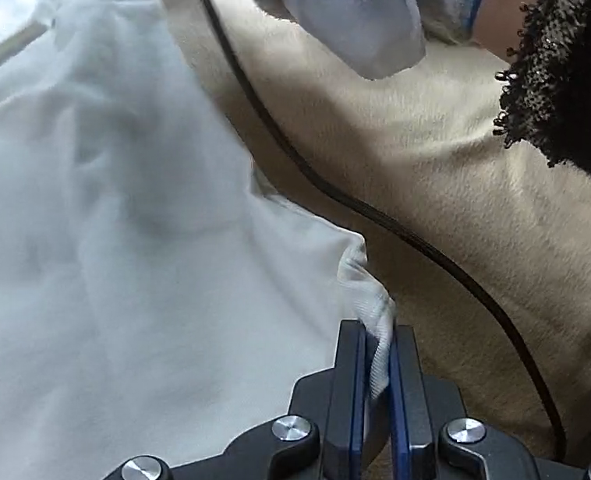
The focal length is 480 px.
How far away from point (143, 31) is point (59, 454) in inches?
8.17

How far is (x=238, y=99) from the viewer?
0.23 m

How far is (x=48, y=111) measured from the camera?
0.18 m

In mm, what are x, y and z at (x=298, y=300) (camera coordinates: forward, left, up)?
(161, -1, -20)

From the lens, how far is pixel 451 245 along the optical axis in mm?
212

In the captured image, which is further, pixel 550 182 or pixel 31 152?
pixel 550 182

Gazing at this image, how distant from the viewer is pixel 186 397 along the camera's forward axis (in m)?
0.14

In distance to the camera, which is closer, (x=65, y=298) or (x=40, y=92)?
(x=65, y=298)

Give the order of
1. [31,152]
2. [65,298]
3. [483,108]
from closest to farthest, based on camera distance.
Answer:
[65,298] → [31,152] → [483,108]

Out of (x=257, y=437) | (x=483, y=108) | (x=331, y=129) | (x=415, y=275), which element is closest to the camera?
(x=257, y=437)

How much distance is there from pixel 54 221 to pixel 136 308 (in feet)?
0.15

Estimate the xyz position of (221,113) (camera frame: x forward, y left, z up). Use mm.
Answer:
(211, 35, 57)

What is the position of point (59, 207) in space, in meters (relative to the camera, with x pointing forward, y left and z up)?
(0.160, 0.087, 0.010)

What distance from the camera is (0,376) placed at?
0.12 meters

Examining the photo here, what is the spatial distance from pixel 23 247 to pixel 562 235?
0.26 meters

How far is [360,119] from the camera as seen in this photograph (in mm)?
247

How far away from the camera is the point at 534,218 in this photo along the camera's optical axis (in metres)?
0.24

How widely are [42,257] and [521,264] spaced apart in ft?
0.69

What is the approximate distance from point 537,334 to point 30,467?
206mm

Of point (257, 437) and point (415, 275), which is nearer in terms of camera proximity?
point (257, 437)

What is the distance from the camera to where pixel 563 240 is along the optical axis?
0.772 ft

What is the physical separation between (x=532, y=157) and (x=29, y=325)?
0.28 meters

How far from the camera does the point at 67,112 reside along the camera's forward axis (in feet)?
0.59
